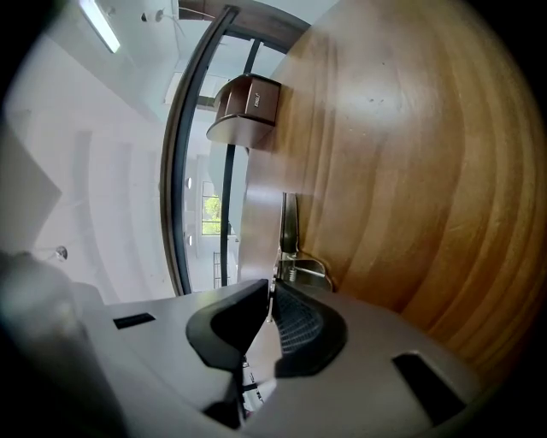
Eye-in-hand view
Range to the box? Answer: 7.0 inches
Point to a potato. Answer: The camera can't see the potato from here.
